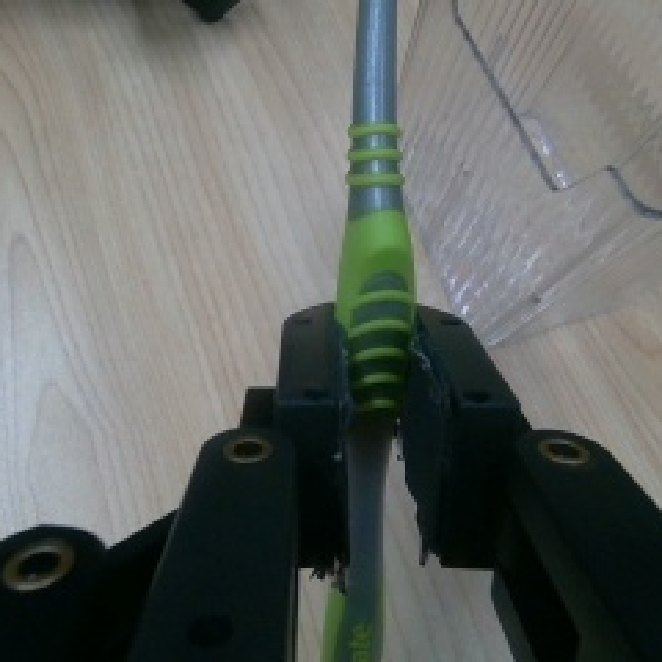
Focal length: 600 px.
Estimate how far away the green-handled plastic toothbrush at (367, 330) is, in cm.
9.1
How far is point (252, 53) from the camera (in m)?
0.271
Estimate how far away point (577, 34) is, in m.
0.236
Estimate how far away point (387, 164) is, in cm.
9.3
